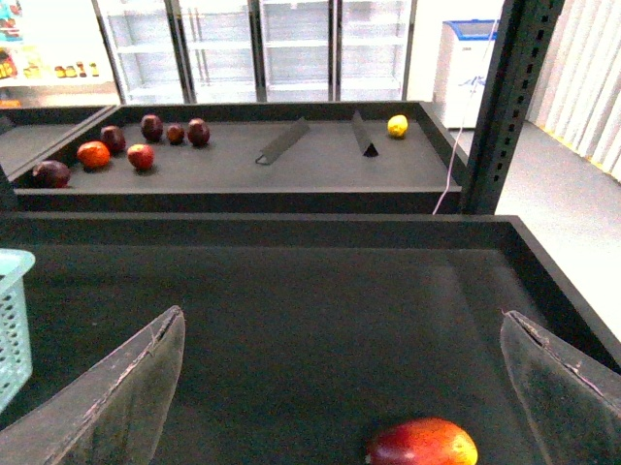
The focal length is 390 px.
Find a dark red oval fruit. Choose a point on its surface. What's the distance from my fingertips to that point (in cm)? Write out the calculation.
Where the fingertips would meet: pixel (341, 323), depth ≈ 10.0 cm
Dark red oval fruit: pixel (422, 445), depth ≈ 39.4 cm
Forward = object depth - fingertip depth = 39.4 - 10.0 = 29.4 cm
Right of the fingertips ≈ 10.7 cm
Down from the fingertips ≈ 19.2 cm
Total distance = sqrt(forward^2 + right^2 + down^2) = sqrt(29.4^2 + 10.7^2 + 19.2^2) = 36.7 cm
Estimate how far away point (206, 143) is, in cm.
122.1
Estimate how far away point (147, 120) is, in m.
1.20
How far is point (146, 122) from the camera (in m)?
1.20
